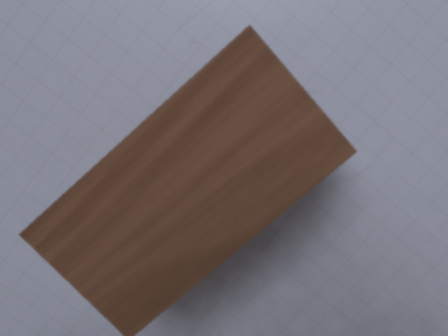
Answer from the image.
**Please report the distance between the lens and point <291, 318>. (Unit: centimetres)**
22.1 cm from the camera.

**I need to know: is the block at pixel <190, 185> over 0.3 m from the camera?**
No.

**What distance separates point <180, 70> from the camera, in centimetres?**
I'd say 20.2 cm.

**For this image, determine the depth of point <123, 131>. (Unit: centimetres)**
Estimated at 20.9 cm.

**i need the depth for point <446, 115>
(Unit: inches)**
Roughly 7.8 in from the viewpoint.

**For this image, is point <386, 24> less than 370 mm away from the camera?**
Yes.

